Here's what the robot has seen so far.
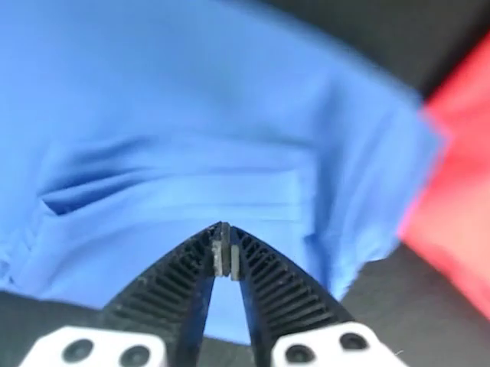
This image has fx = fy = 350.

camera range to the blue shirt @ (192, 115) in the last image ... 15.1 cm
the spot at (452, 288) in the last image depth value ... 17.1 cm
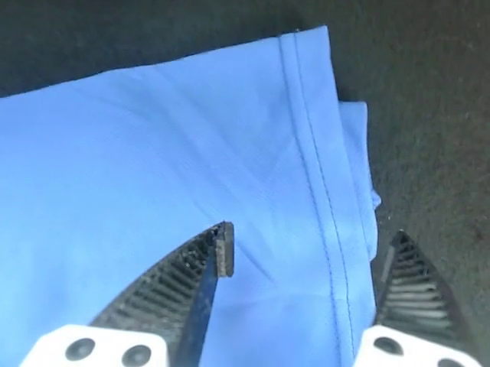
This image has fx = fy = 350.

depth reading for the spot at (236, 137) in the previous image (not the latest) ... 15.2 cm
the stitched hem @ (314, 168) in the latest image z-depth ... 14.8 cm
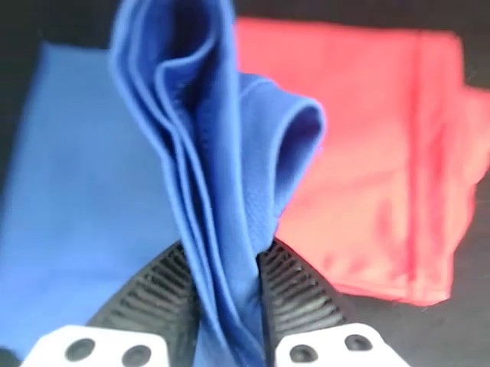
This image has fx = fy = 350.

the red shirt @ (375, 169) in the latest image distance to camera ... 21.3 cm
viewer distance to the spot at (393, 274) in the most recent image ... 20.9 cm
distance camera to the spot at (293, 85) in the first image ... 14.7 cm
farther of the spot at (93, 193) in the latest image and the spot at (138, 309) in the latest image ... The spot at (93, 193) in the latest image
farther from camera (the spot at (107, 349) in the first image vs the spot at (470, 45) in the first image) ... The spot at (470, 45) in the first image
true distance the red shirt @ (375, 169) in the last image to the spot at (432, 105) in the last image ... 5.3 cm
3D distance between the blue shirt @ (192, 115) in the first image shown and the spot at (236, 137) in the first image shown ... 2.1 cm
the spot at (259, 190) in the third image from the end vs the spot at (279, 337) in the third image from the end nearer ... The spot at (279, 337) in the third image from the end
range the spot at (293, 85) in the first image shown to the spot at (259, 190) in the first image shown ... 4.8 cm
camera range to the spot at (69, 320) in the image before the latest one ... 16.5 cm
